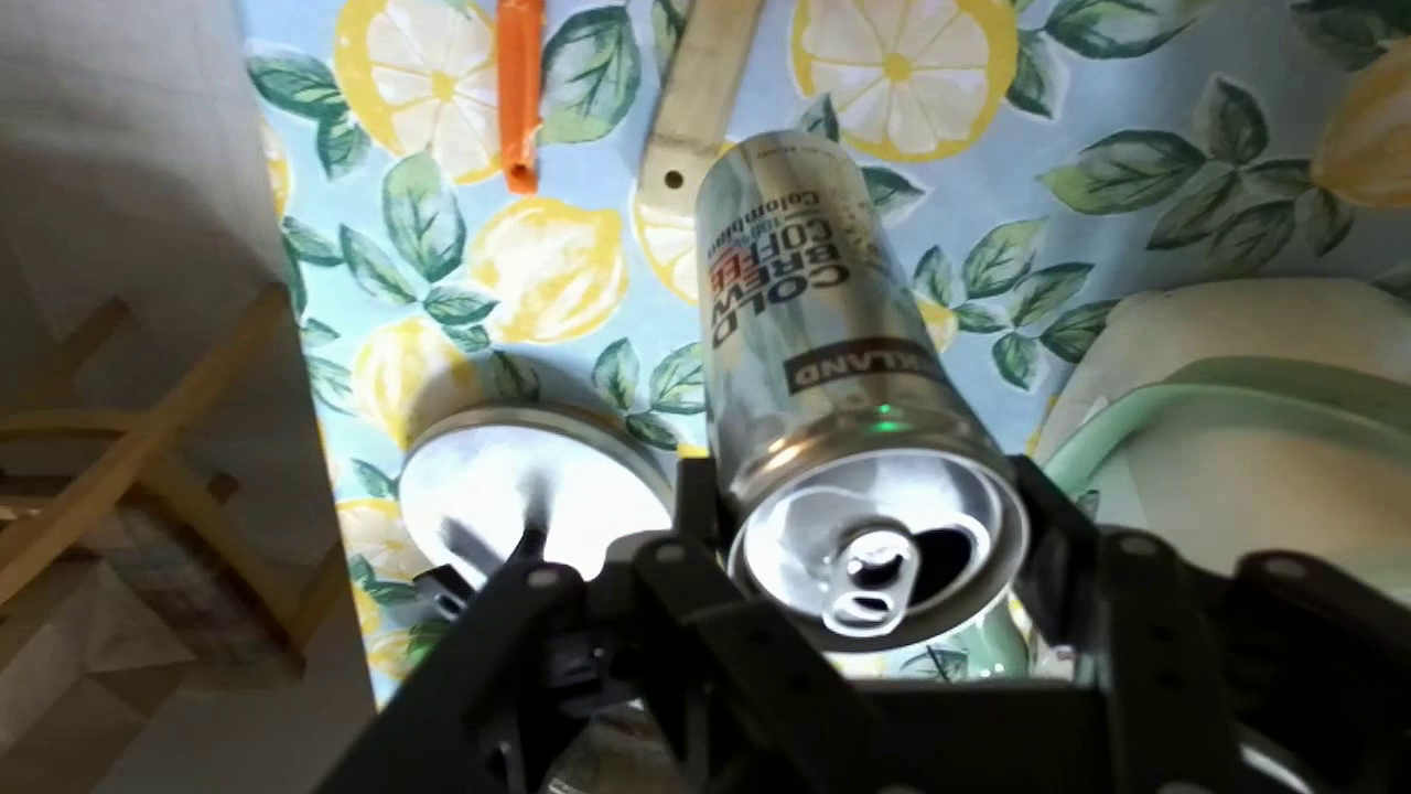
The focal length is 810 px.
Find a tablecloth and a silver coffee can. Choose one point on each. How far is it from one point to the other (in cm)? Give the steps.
Tablecloth: at (550, 269), depth ≈ 35.8 cm
Silver coffee can: at (828, 320), depth ≈ 15.3 cm
Difference across the image ≈ 10.3 cm
Depth difference = 35.8 − 15.3 = 20.5 cm
Distance = √(difference across the image² + depth difference²) = √(10.3² + 20.5²) = 22.9 cm
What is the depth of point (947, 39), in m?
0.279
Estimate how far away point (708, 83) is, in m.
0.292
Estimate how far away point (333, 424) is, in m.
0.437
